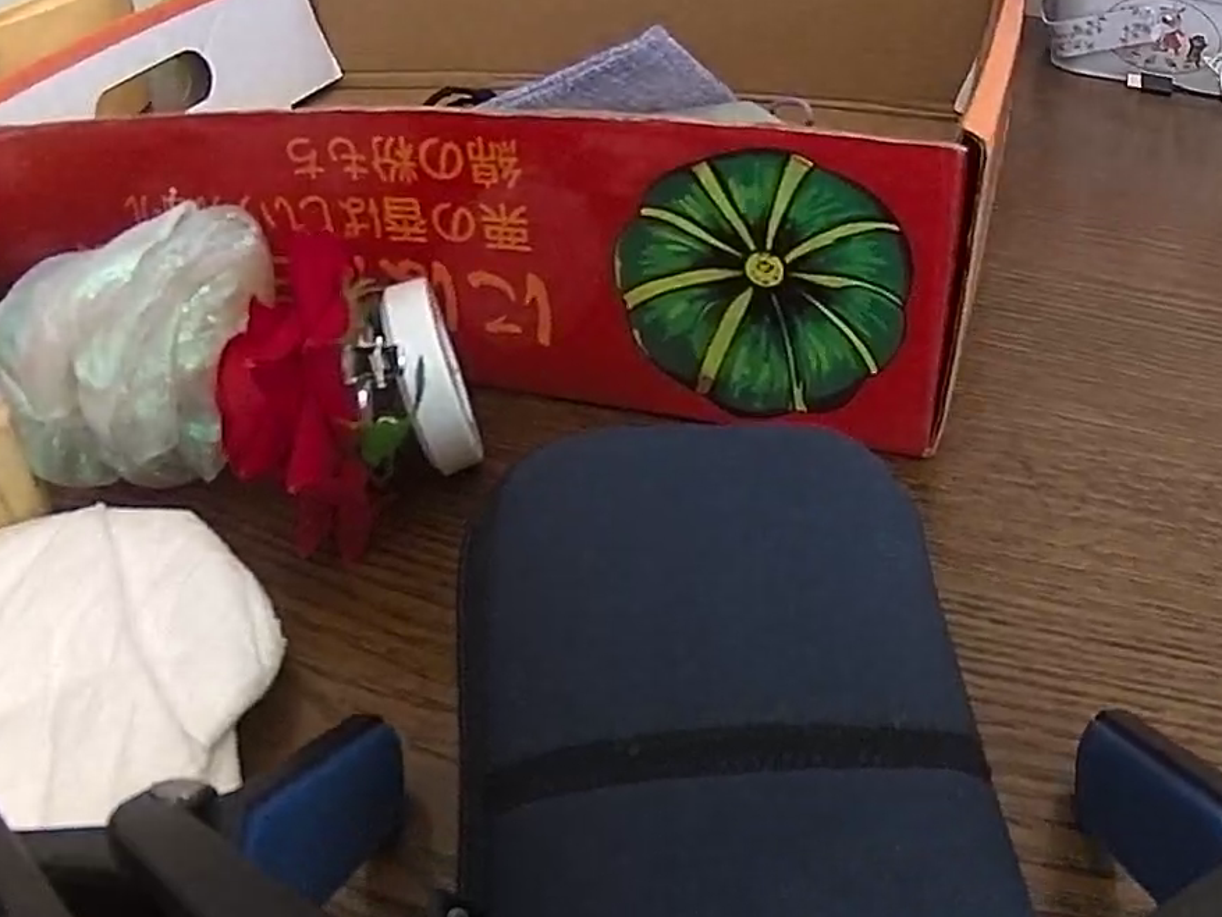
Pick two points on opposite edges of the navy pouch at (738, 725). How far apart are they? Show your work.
Physical size ~ 6.9 cm
Endpoints: (458, 717), (977, 732)
Apparent size = sqrt((977 - 458)**2 + (732 - 717)**2) = 519 px
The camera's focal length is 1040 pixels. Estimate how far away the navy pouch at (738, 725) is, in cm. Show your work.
Depth = focal length * physical size / apparent size = 1040 * 6.9 / 519 = 13.8 cm
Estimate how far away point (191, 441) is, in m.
0.189
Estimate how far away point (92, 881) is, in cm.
7.4
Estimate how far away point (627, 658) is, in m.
0.130
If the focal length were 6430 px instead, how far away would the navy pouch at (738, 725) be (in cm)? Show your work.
Depth = focal length * physical size / apparent size = 6430 * 6.9 / 519 = 85.5 cm
